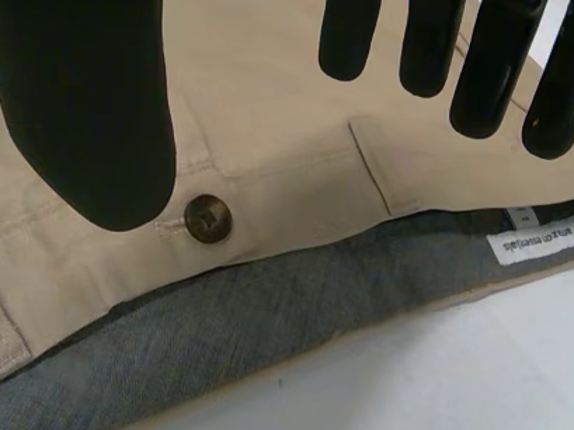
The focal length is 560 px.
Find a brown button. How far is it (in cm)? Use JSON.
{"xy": [207, 218], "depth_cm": 19.4}
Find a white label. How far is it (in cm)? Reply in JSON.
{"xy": [545, 239], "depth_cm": 28.1}
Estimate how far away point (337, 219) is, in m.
0.22
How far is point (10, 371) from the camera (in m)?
0.14
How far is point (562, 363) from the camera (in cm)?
24.3
